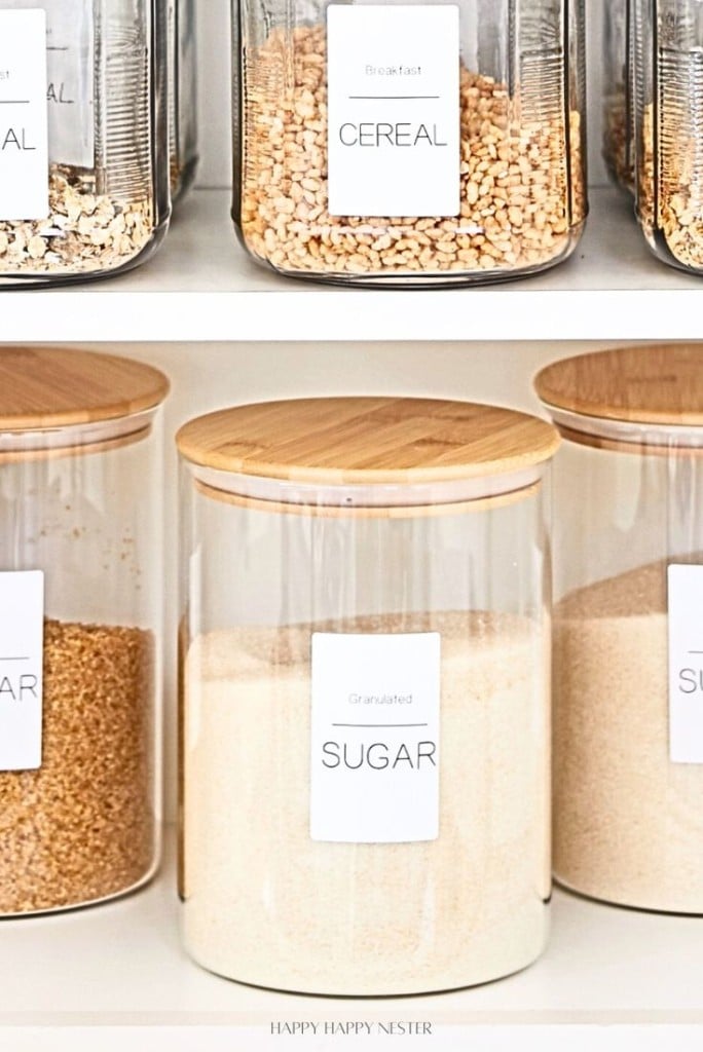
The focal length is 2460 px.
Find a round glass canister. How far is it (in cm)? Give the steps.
Pixel: (366, 692)
Opposite edges: (362, 996), (366, 398)
Size in the image = √((366 - 362)² + (996 - 398)²) = 598 px
Physical size ≈ 21.9 cm
Depth = focal length · physical size / size in the image = 2460 · 21.9 / 598 = 90.1 cm
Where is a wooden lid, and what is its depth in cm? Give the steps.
Pixel: (368, 439)
Opposite edges: (176, 439), (558, 442)
Size in the image = √((558 - 176)² + (442 - 439)²) = 382 px
Physical size ≈ 14.2 cm
Depth = focal length · physical size / size in the image = 2460 · 14.2 / 382 = 91.4 cm
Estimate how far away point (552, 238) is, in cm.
85.8
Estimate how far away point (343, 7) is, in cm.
83.3
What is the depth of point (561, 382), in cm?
99.7
